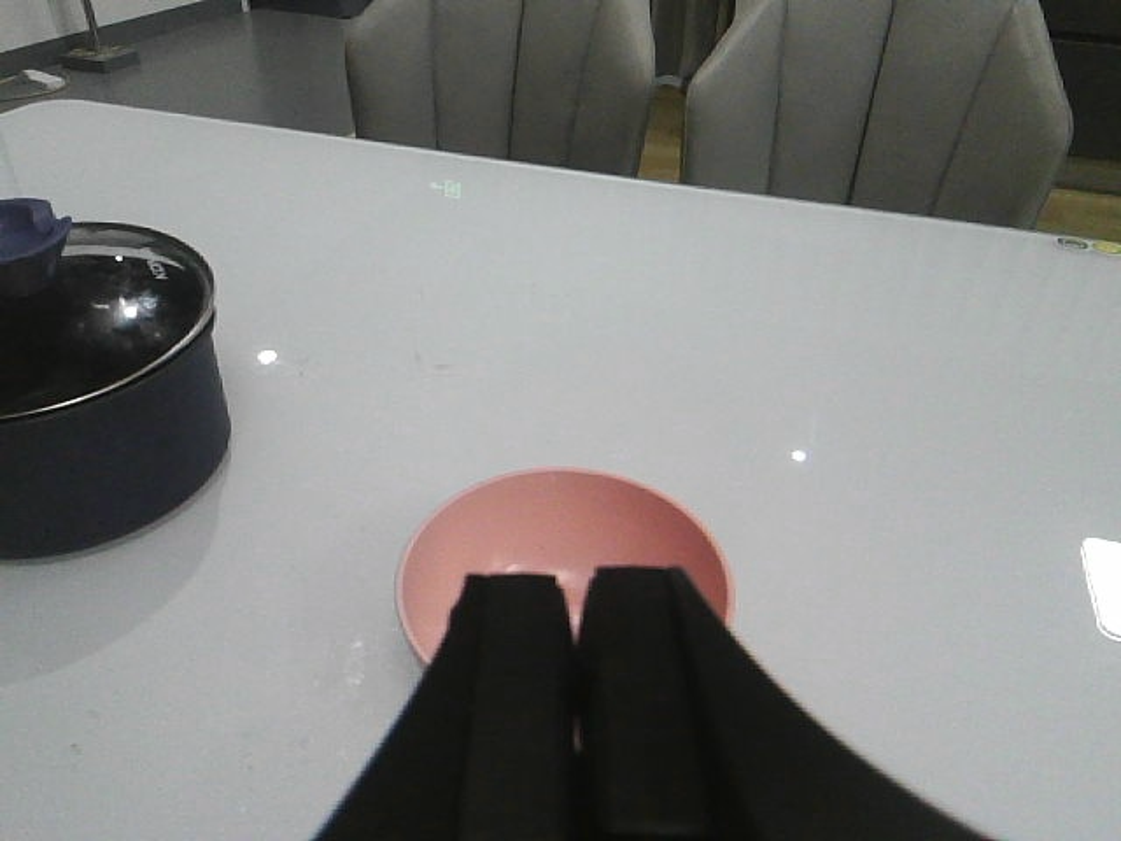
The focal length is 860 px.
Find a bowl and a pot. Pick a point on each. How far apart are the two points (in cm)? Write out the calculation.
Bowl: pixel (554, 521), depth ~ 40.5 cm
Pot: pixel (114, 419), depth ~ 39.9 cm
Gap across the image ~ 20.7 cm
Depth gap = 40.5 - 39.9 = 0.6 cm
Distance = sqrt(gap across the image**2 + depth gap**2) = sqrt(20.7**2 + 0.6**2) = 20.7 cm
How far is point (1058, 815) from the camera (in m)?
0.333
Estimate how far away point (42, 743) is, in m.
0.345
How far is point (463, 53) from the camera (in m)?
1.330
